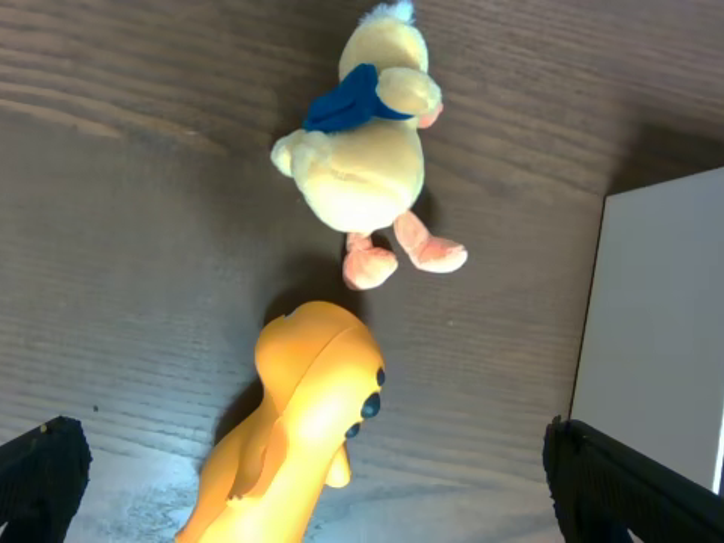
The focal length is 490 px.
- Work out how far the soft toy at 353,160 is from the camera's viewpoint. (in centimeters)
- About 23.5 cm
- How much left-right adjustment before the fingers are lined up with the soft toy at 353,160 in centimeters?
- Right by 2.1 cm
